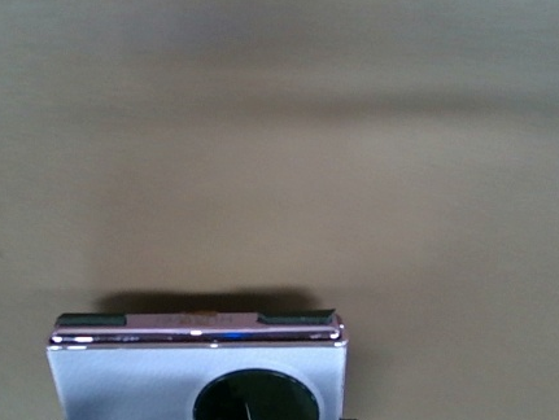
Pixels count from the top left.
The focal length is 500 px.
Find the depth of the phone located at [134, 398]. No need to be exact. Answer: 12 cm
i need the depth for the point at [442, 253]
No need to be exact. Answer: 14 cm
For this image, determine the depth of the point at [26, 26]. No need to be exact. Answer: 11 cm
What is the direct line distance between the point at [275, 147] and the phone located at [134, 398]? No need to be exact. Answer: 7 cm
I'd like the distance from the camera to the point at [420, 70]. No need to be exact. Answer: 12 cm
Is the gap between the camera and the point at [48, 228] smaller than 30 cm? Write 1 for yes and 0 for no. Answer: 1
